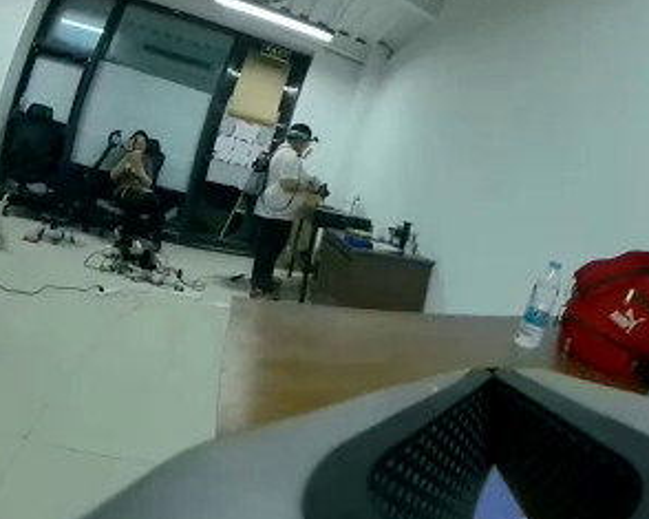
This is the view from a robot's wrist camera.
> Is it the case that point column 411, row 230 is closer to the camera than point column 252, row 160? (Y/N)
Y
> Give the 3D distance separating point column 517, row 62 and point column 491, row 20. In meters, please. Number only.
0.56
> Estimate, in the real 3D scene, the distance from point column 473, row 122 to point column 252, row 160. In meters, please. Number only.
2.95
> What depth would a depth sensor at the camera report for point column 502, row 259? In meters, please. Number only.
1.25
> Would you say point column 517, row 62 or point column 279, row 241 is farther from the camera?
point column 279, row 241
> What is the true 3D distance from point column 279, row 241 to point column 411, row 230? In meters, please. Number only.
1.24
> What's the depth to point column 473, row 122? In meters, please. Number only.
1.58
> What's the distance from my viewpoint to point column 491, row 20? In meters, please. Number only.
1.55
